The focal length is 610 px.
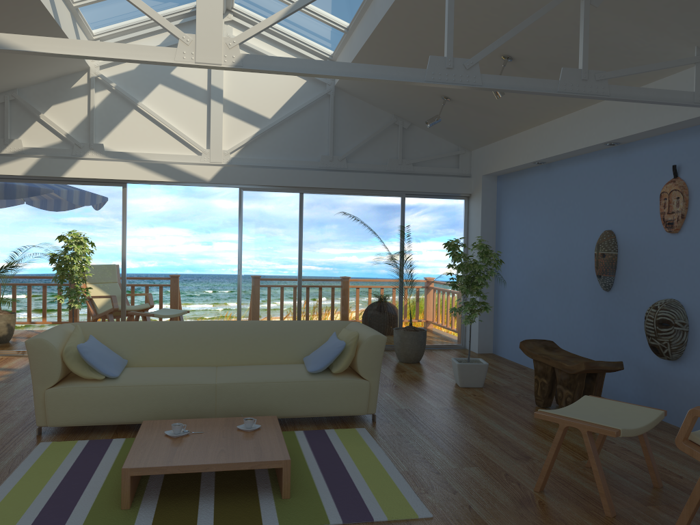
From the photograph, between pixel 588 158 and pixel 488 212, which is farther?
pixel 488 212

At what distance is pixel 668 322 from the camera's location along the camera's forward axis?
442 centimetres

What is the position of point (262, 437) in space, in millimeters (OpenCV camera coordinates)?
(-486, 971, 3356)

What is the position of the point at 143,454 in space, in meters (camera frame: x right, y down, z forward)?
(-1.04, 0.97, 3.04)

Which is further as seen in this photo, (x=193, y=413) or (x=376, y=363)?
(x=376, y=363)

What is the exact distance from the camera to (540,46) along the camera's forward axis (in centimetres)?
464

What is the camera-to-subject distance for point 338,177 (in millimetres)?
7391

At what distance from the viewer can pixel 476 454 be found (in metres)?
3.78

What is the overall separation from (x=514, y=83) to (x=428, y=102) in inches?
124

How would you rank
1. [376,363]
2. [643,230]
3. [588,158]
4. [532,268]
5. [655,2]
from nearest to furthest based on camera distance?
1. [655,2]
2. [376,363]
3. [643,230]
4. [588,158]
5. [532,268]

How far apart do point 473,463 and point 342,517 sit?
1108mm

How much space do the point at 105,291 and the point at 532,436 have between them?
5.03 metres

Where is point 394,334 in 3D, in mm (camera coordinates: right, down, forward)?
(503, 810, 6813)

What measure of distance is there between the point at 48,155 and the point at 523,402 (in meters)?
5.61

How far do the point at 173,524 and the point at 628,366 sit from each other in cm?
388

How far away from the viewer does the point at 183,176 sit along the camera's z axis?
7.02 meters

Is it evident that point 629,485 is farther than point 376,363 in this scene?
No

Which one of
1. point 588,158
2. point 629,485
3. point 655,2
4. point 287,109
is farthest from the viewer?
point 287,109

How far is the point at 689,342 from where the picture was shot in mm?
4385

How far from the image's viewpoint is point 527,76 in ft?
17.1

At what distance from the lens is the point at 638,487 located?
130 inches

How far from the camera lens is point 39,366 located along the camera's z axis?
12.9 ft

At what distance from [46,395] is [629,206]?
182 inches
